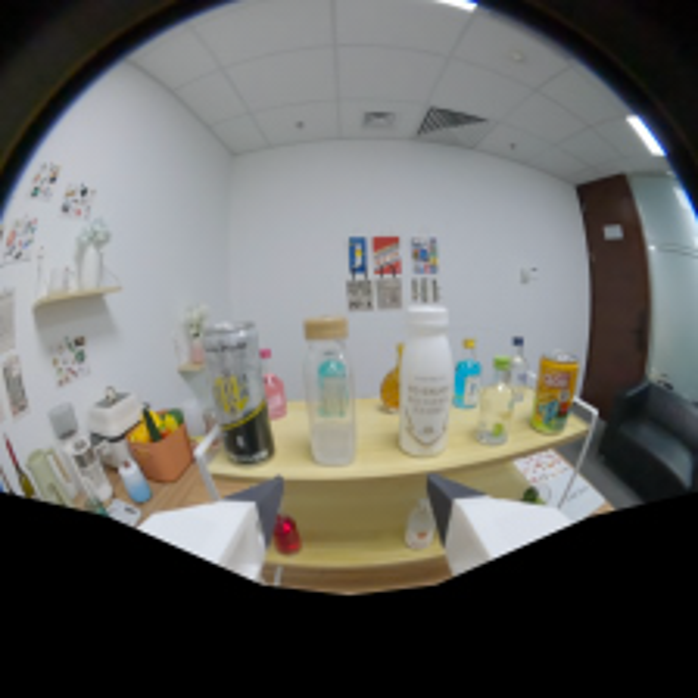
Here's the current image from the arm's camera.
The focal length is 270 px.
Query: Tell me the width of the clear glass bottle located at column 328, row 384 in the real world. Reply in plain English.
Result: Somewhere near 42 mm.
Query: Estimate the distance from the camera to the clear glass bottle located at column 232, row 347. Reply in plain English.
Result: I'd say 224 mm.
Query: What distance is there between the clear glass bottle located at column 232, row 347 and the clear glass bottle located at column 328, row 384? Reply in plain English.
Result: About 92 mm, straight-line.
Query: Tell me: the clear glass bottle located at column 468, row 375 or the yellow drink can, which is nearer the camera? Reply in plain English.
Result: Pretty sure it's the yellow drink can.
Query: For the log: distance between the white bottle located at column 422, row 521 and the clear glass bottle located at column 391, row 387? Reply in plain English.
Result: 186 mm
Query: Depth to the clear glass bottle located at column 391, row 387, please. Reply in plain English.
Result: Looks like 361 mm.
